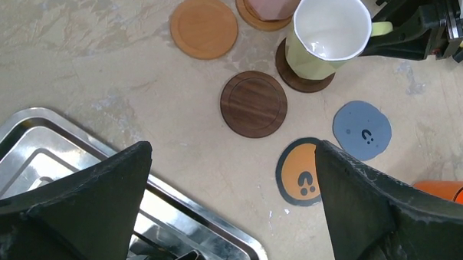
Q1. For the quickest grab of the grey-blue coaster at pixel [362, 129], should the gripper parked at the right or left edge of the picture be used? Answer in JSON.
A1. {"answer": "right"}

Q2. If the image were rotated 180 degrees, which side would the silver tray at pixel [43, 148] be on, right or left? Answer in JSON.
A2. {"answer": "right"}

